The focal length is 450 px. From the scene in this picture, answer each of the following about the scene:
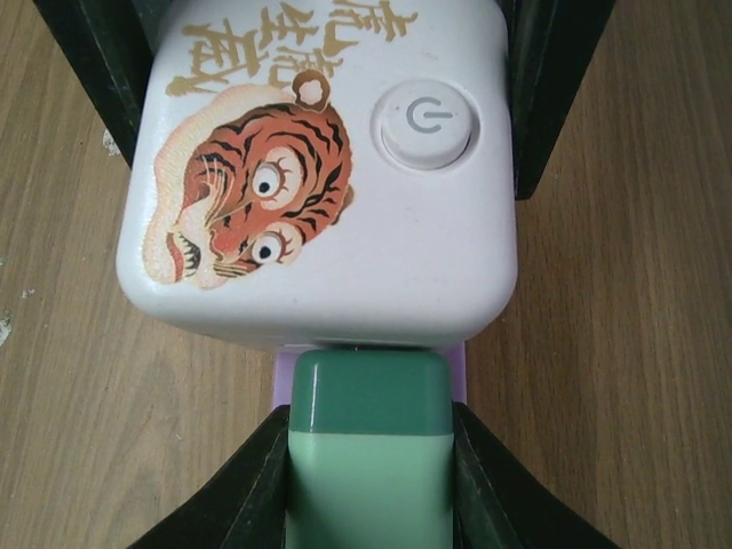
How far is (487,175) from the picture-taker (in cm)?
6.1

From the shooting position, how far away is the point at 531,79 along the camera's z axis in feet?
0.20

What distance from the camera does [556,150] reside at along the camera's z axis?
158mm

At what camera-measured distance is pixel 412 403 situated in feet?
0.23

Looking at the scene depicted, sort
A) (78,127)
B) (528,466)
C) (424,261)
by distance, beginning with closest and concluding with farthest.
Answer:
(424,261)
(528,466)
(78,127)

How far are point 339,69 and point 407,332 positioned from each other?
0.04 m

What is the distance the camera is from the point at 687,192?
151mm

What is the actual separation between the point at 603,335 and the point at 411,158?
0.11 metres

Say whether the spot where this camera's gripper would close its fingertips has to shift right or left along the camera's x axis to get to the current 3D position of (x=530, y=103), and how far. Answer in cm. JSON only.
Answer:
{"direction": "right", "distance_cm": 2.3}

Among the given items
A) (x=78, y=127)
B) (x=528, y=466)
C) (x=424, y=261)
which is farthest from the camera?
(x=78, y=127)

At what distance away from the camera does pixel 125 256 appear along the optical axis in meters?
0.06

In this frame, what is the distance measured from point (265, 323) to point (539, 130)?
0.05 metres

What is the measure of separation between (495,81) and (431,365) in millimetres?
44

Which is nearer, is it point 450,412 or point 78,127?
point 450,412

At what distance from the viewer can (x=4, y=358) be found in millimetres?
154

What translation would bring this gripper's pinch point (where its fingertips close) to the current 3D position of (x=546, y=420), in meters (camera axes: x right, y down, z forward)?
(0.054, 0.011, 0.039)

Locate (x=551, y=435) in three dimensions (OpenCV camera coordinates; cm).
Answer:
(5.5, 4.8, 13.4)

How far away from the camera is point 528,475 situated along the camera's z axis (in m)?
0.06

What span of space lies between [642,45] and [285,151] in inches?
6.72

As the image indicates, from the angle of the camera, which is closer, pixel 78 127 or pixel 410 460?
pixel 410 460

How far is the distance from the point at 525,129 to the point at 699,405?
0.12m

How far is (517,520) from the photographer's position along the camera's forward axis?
0.05 m

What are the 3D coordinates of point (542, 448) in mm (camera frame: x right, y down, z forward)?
(52, 52, 133)

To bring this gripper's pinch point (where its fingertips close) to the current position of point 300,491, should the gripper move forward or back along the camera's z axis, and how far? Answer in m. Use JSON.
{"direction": "back", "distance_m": 0.026}

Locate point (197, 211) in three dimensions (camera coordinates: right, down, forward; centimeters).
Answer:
(-2.3, -0.9, 6.1)

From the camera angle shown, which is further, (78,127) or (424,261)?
(78,127)

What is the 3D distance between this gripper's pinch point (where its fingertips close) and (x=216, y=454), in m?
0.07
